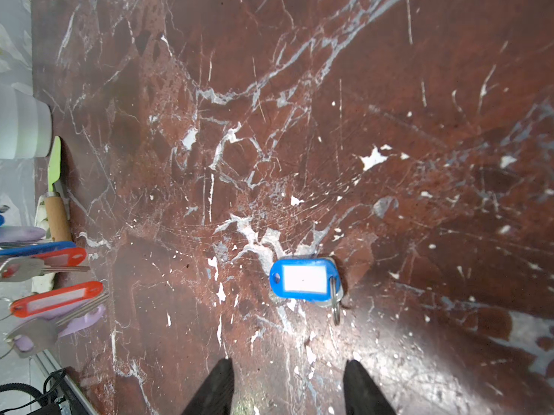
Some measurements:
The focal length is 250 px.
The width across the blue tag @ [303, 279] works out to 2.2cm.
